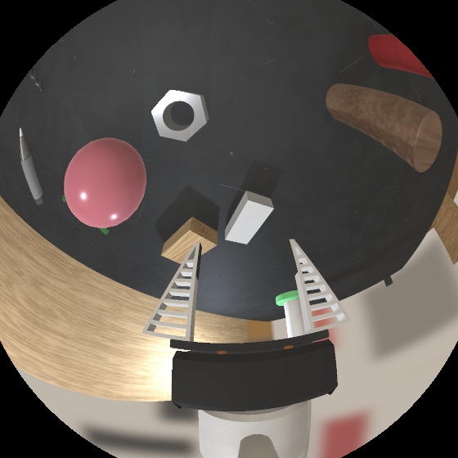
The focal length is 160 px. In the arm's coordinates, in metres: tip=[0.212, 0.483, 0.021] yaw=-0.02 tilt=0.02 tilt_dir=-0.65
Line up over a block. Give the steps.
Block: pixel (248, 217)
Going straight down, the gripper lands at: (242, 221)
Error right in the image: about 0.005 m
Error up in the image: about 0.004 m
Image right, in the arm's axes = (cos(yaw), sin(yaw)) = (cos(-0.02), sin(-0.02)) = (1.000, -0.020)
Image up, in the arm's axes = (-sin(yaw), cos(yaw)) = (0.020, 1.000)
Move = error right * image right + error up * image up = 0.005 * (1.000, -0.020) + 0.004 * (0.020, 1.000) = (0.005, 0.004) m
New position = tip + move = (0.212, 0.483) + (0.005, 0.004) = (0.217, 0.487) m
Length of the move = sqrt(0.005^2 + 0.004^2) = 0.006 m
Lined up before moving (within 0.02 m)? 0.006 < 0.02, so yes
